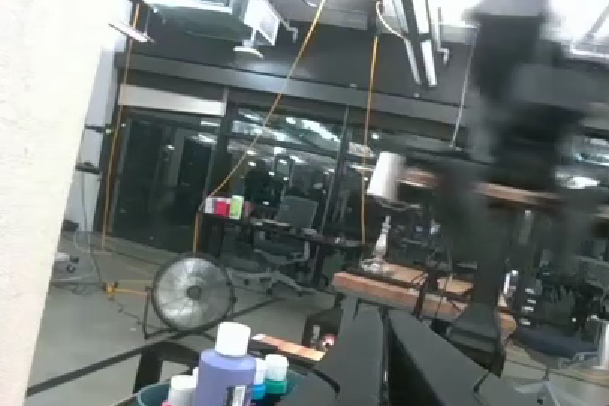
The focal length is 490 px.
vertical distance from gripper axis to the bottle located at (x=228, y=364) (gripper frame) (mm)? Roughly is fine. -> down: 221
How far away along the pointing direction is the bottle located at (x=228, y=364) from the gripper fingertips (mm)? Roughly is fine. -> 320
